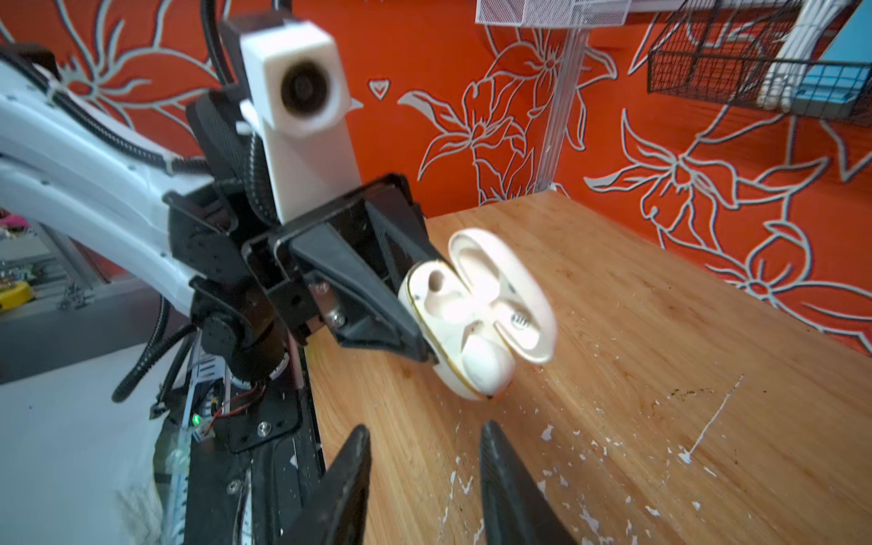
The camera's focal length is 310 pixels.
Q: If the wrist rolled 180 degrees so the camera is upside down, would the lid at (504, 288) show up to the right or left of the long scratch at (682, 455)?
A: Right.
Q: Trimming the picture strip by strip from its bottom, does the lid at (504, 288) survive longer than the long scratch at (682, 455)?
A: Yes.
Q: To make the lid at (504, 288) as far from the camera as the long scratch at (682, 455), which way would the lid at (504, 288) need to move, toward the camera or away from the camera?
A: Away from the camera.
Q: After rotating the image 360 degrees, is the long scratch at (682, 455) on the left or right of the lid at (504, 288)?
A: Right.
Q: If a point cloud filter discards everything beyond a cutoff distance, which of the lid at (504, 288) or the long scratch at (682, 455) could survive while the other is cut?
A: The lid.
